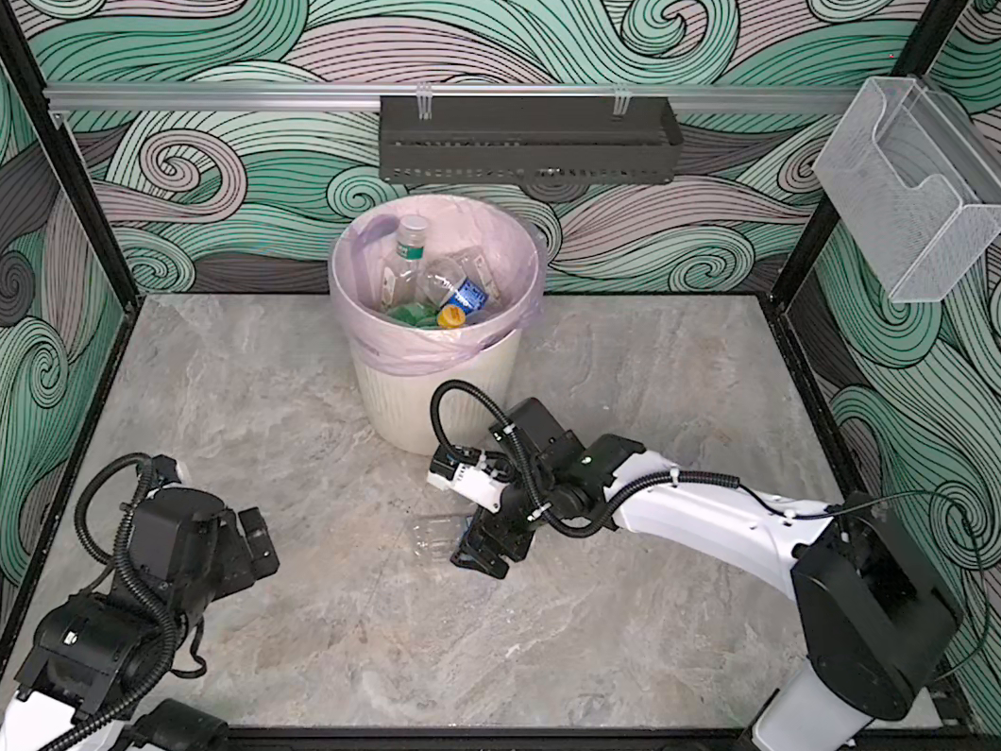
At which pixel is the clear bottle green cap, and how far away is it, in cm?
(407, 285), 97.1 cm
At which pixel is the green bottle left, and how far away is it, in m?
(417, 315), 0.921 m
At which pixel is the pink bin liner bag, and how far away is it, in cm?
(367, 239), 94.1 cm
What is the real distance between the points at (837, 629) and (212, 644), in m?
0.688
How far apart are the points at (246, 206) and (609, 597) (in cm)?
81.5
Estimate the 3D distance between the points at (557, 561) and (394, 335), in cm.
38.6
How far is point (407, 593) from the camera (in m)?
0.894
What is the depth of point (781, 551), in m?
0.482
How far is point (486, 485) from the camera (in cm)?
77.8
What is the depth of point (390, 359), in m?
0.833
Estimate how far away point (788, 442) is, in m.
1.038
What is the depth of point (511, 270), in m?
0.954
